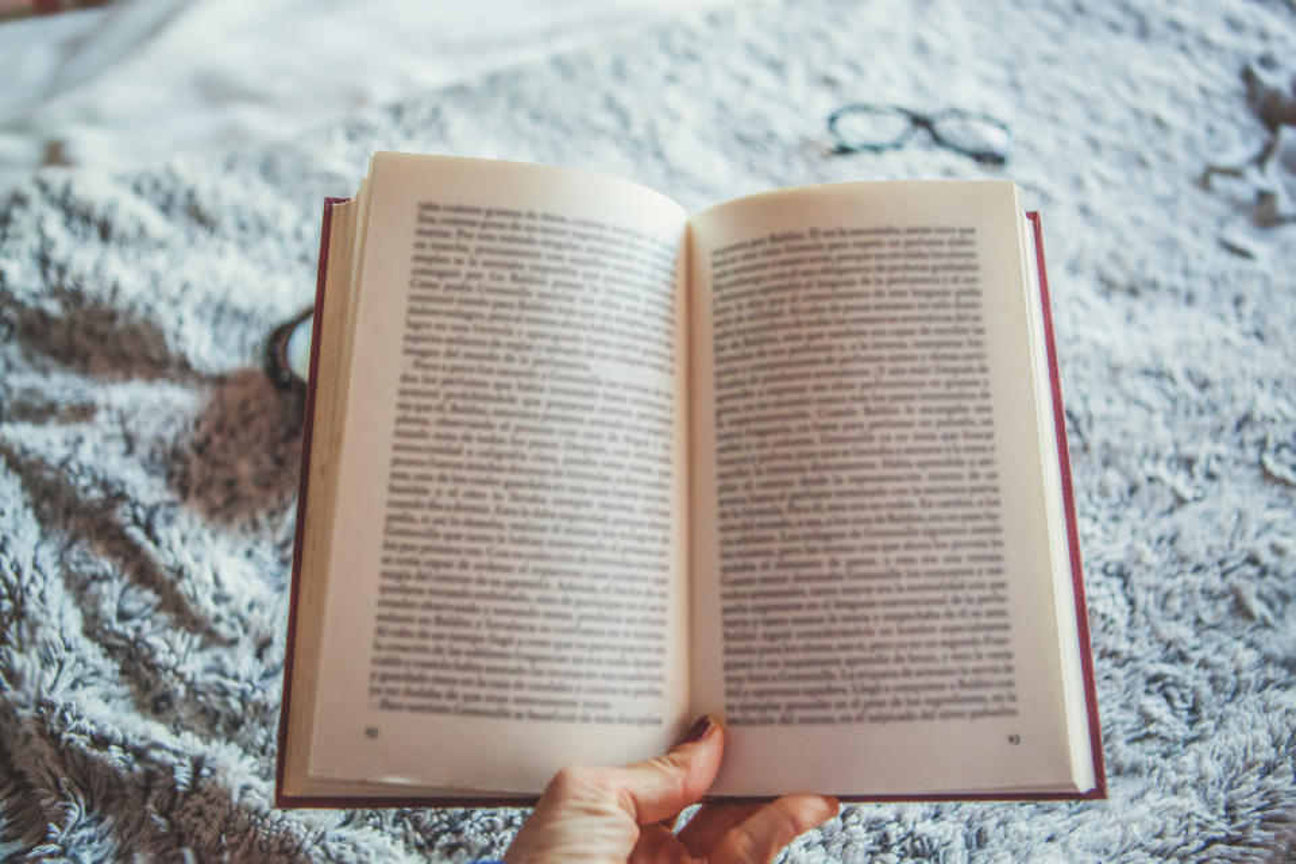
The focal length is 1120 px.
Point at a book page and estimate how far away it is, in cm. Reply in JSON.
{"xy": [509, 483], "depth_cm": 41.7}
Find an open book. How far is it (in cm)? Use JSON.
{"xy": [682, 490], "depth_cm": 43.8}
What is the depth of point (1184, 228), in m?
0.64
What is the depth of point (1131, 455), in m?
0.58
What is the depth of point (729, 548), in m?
0.43
